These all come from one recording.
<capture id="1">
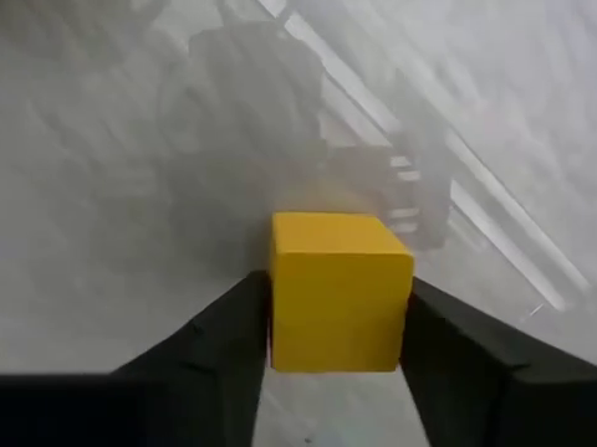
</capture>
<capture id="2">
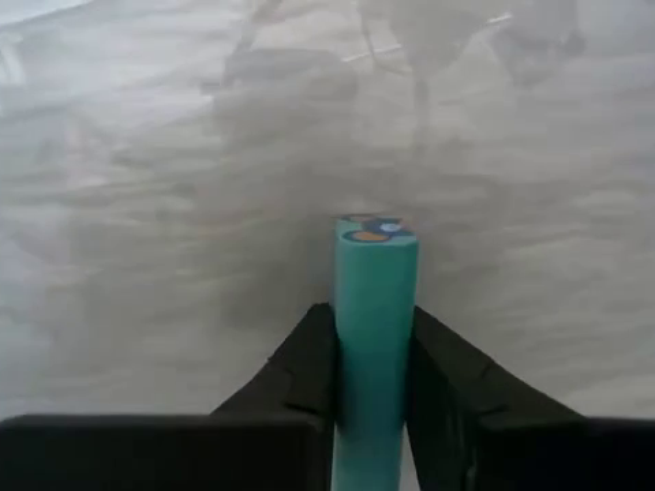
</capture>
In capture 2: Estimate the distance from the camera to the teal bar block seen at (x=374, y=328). about 3.3in
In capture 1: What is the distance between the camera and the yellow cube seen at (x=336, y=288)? about 3.4in
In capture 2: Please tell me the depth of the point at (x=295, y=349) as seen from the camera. about 3.1in
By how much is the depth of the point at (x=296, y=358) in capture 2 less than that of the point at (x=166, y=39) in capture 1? 1.0in
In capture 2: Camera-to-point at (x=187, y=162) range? about 3.7in
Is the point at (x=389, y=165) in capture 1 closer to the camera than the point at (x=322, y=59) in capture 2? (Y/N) N
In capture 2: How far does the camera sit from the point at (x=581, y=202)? about 4.2in
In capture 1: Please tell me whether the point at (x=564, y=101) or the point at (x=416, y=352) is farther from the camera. the point at (x=564, y=101)
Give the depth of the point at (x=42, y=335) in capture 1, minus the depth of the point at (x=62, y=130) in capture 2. 1.2in
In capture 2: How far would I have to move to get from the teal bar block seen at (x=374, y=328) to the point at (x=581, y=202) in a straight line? about 2.5in
